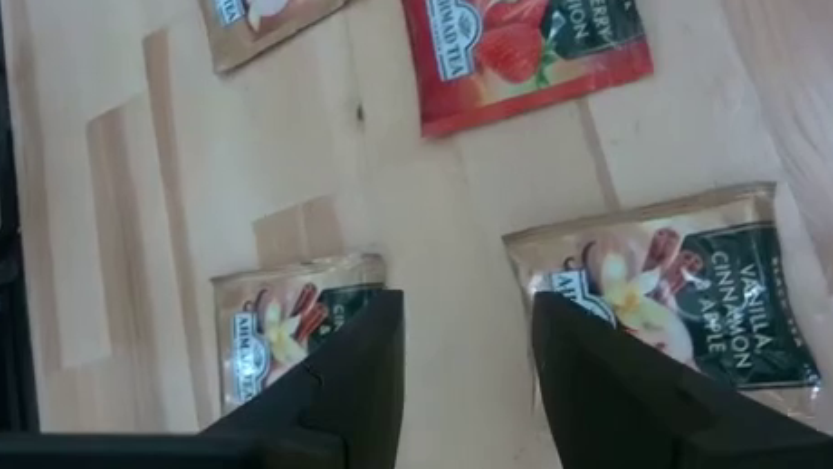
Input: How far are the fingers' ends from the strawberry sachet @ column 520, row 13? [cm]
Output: 11.8
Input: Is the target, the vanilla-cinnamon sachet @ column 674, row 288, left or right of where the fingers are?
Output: right
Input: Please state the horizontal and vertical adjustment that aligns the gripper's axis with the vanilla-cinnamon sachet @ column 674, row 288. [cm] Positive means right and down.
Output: (6.2, 2.2)
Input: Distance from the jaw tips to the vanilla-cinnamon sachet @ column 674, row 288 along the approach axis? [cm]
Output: 5.0
